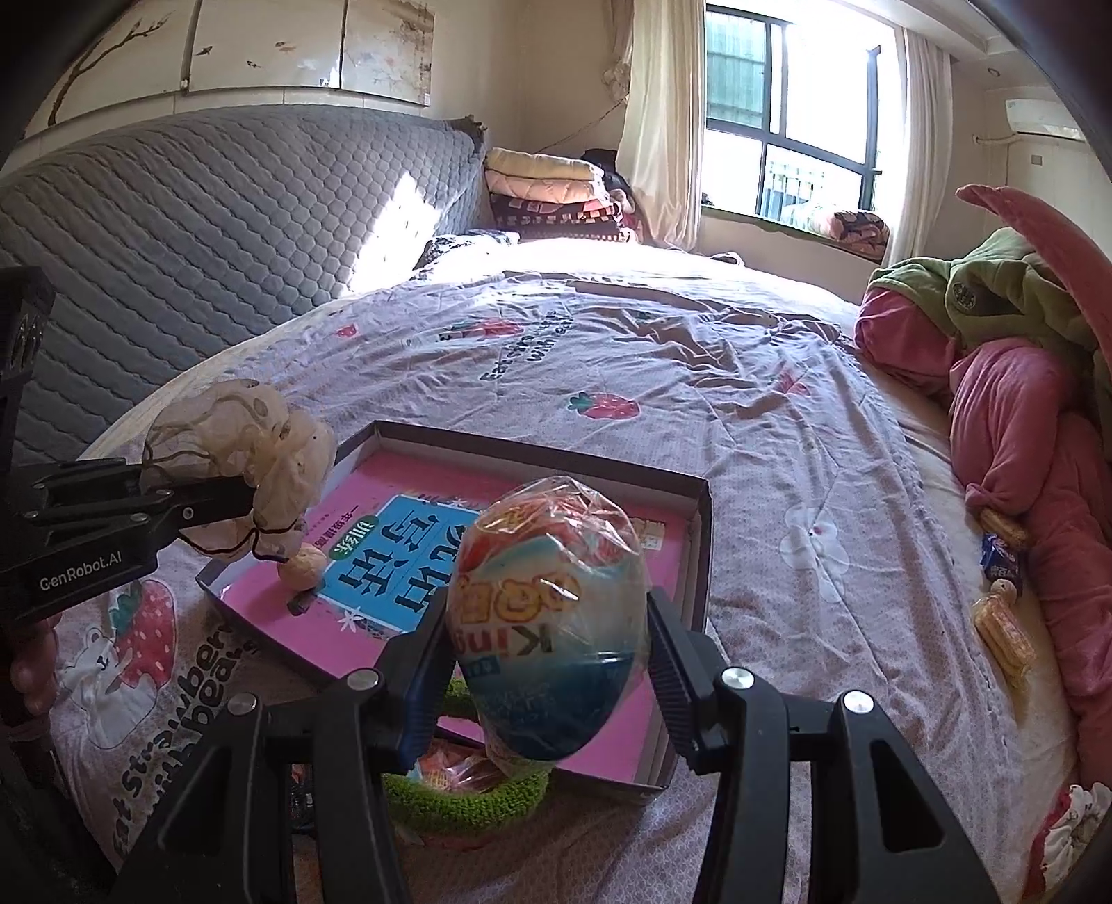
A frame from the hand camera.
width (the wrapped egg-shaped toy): 1.9 inches
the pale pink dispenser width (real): Not visible
